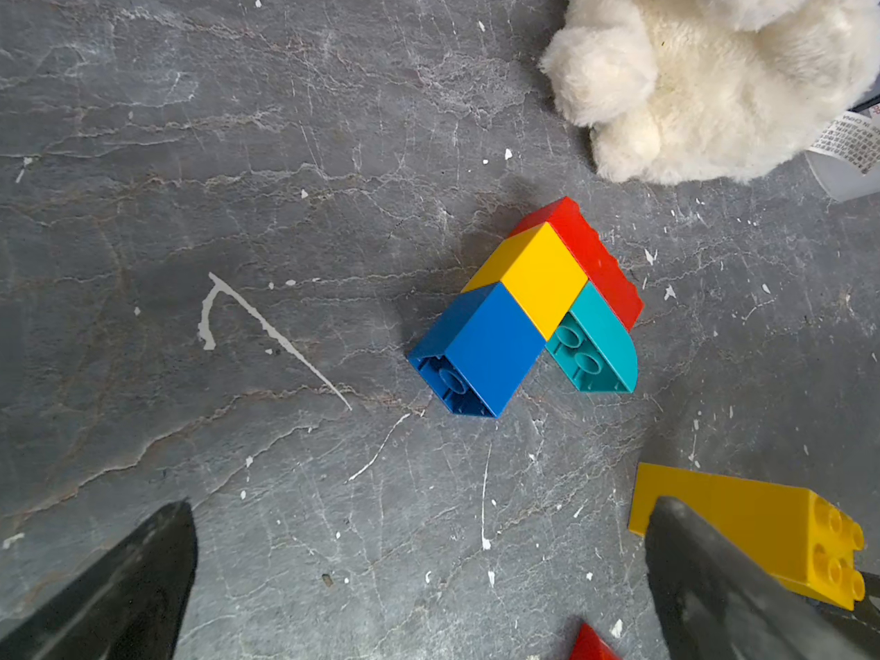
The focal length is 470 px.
Operator: which way in the cam pic up or down so the jaws face the plush at 720,44
Robot: Up from the camera's view.
Operator: If I'm looking through this camera, how far away is the plush at 720,44? Round it.
Robot: 23 centimeters.
Operator: teleop check: sideways distance from claw to the plush at 720,44? Round it.
Robot: Something like 15 centimeters to the right.
